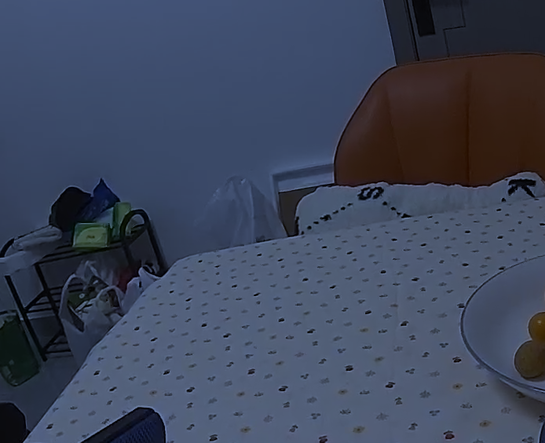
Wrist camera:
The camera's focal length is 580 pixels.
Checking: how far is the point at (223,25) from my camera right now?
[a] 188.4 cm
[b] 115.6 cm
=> a
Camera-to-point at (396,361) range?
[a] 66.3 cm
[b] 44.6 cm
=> b
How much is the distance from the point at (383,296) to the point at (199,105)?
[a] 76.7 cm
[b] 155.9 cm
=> b
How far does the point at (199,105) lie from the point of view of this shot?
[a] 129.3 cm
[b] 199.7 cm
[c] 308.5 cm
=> b
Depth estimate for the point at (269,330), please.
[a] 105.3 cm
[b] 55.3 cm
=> b
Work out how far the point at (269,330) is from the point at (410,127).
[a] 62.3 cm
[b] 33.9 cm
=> a
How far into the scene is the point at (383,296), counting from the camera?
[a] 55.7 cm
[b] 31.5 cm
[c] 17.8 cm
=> a
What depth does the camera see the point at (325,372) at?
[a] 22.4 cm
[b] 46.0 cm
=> b
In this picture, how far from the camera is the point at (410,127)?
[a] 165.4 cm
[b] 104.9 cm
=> b
